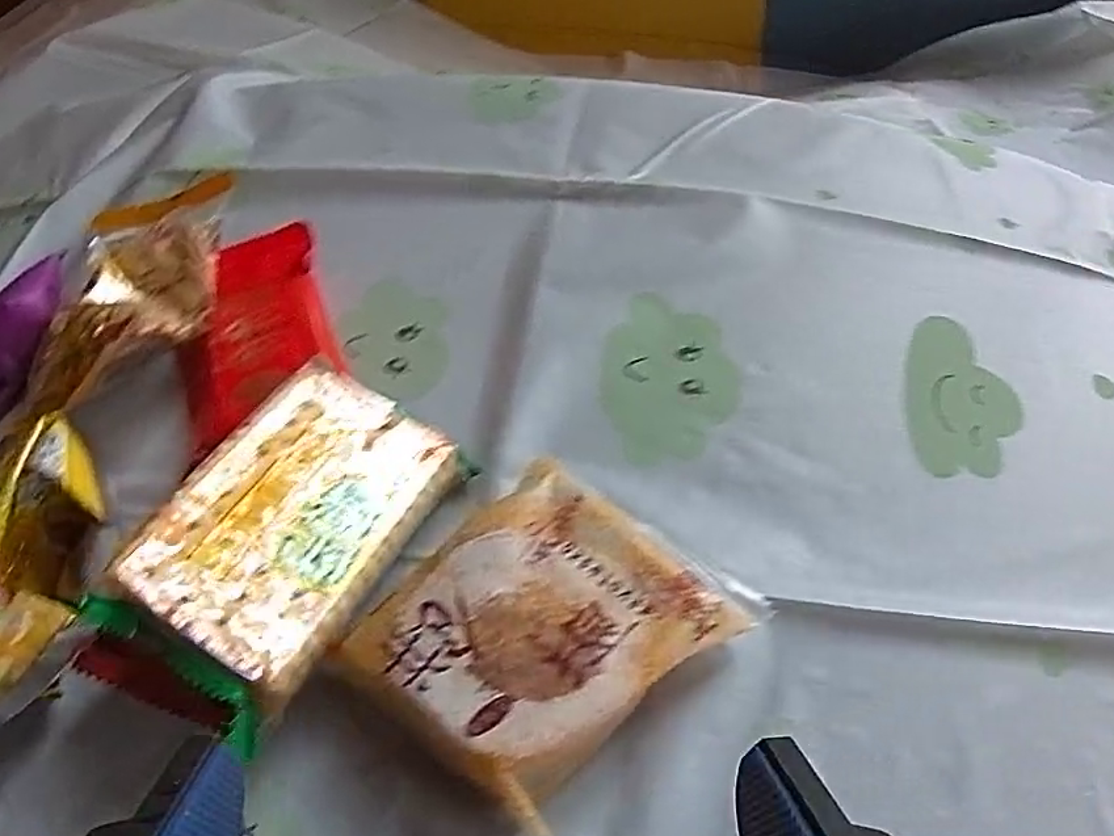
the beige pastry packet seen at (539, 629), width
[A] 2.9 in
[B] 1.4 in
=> A
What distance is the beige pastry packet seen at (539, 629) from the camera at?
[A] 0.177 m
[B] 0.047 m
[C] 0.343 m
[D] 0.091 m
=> A
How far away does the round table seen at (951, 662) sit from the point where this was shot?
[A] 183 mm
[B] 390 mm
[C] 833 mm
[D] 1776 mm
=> A
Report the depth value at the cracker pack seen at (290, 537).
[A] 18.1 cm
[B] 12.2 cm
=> A
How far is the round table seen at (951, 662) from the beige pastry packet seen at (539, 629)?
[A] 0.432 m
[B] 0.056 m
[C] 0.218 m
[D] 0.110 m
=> D
